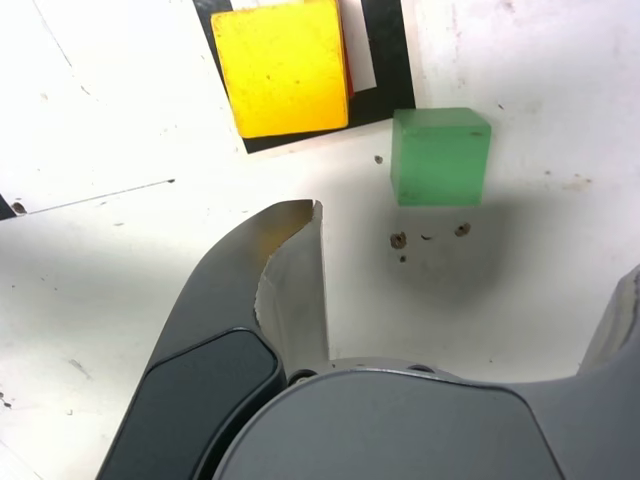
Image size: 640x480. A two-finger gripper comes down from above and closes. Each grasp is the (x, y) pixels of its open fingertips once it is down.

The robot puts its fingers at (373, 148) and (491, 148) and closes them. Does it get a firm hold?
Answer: Yes

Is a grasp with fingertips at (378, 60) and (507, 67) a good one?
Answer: No

